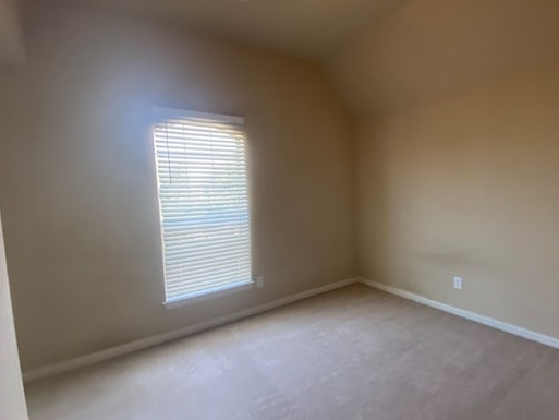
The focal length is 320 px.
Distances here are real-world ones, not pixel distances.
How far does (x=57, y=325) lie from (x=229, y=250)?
1.47m

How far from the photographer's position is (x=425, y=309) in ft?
11.0

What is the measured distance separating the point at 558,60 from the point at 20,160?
4146 millimetres

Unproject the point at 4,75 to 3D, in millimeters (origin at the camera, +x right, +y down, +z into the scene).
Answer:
(-1884, -924, 2321)

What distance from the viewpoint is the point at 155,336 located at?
114 inches

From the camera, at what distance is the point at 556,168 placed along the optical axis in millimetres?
2433

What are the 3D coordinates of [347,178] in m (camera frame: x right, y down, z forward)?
(0.91, -0.42, 4.17)

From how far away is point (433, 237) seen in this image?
3398mm

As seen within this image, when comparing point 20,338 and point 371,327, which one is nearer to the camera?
point 20,338

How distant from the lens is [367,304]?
3.55 metres

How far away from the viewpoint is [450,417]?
1805 millimetres

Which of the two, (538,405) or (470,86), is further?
(470,86)

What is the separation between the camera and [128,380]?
239 centimetres

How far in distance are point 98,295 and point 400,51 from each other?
3.50m

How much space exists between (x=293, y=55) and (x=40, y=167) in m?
2.59

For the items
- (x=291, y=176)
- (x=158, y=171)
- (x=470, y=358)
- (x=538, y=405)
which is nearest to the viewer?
(x=538, y=405)

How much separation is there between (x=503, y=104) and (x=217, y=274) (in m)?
3.13

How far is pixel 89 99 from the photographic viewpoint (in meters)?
2.57

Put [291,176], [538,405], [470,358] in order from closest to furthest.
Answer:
[538,405] < [470,358] < [291,176]

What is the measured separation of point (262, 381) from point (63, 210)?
1973 mm

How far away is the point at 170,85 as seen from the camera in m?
2.87

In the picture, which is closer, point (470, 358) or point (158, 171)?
point (470, 358)

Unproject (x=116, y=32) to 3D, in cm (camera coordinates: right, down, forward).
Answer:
(-130, -143, 264)
